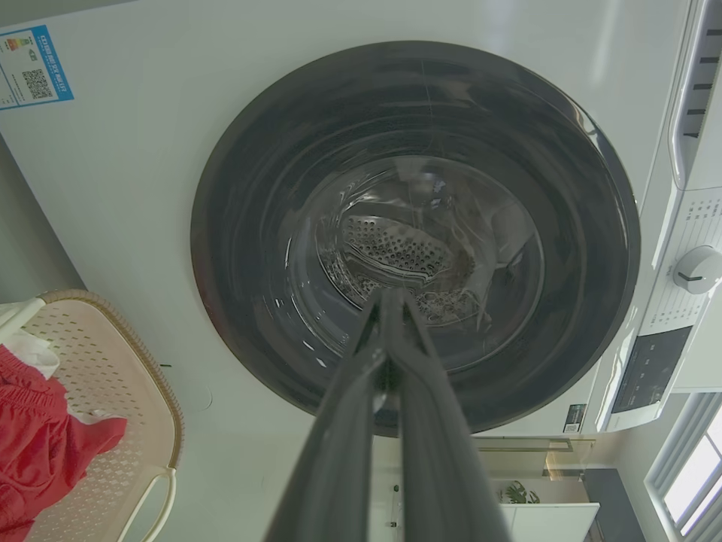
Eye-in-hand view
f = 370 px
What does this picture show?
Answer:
It shows a gripper in front of the round, dark door of a white front-loading washing machine, with a laundry basket nearby.
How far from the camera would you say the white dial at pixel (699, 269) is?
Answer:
39.7 cm
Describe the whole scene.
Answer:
A white front-loading washing machine with a large dark round door fills most of the view, and the image is turned on its side. A pale laundry basket holding red and white cloth is at the lower left, and a gripper reaches in from the bottom edge. A window and part of a room are visible at the lower right.
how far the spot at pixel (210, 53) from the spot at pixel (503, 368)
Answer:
47.0 cm
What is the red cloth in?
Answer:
The red cloth is in a pale basket with small holes.
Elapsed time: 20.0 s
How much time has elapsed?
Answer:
20.0 s
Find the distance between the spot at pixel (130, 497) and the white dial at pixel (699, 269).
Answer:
75.7 cm
